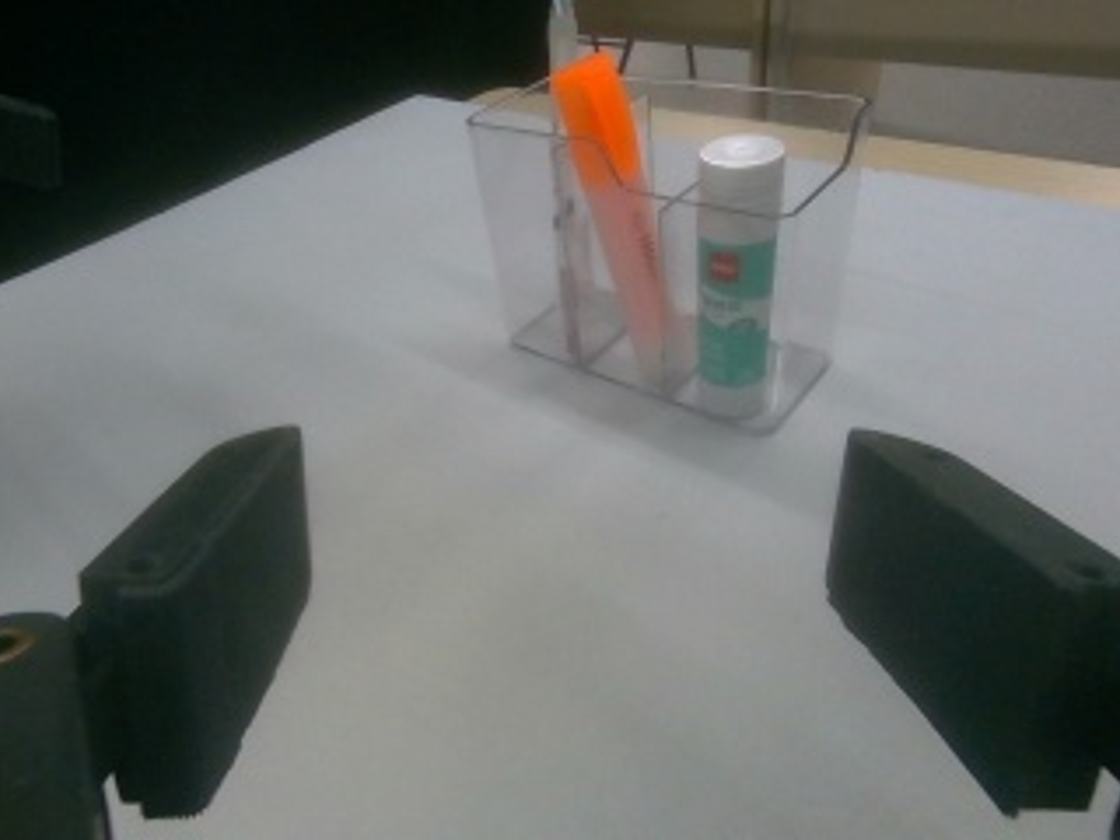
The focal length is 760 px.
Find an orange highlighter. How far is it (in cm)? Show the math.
Pixel: (589, 96)
Endpoints: (581, 62), (667, 350)
Size in the image = √((667 - 581)² + (350 - 62)²) = 301 px
True size ≈ 10.4 cm
Depth = focal length · true size / size in the image = 760 · 10.4 / 301 = 26.3 cm
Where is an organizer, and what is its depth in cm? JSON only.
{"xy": [558, 288], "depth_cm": 30.2}
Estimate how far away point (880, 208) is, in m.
0.39
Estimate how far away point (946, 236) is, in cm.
36.3
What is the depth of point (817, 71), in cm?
183.1
